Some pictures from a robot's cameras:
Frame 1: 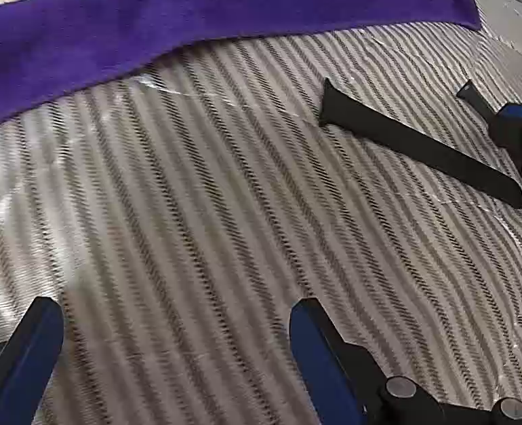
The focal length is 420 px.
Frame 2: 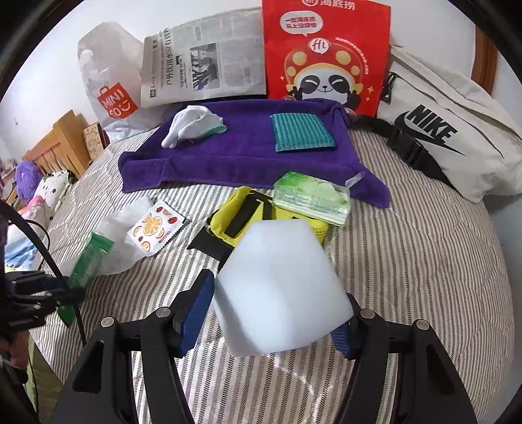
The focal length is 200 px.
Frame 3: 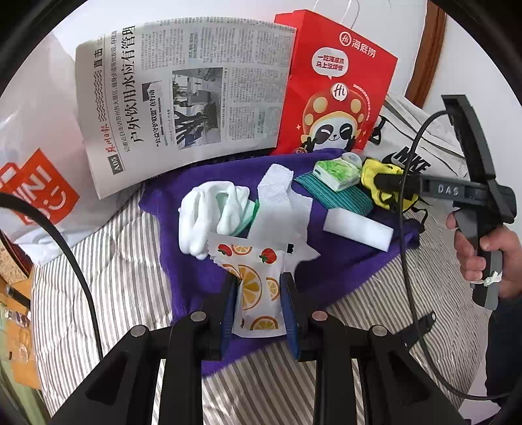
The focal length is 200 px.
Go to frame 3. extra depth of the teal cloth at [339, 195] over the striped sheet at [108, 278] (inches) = 4
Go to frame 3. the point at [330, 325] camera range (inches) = 3
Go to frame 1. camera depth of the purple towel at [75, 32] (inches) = 6
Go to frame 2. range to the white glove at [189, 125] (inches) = 11
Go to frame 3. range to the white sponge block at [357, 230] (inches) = 8
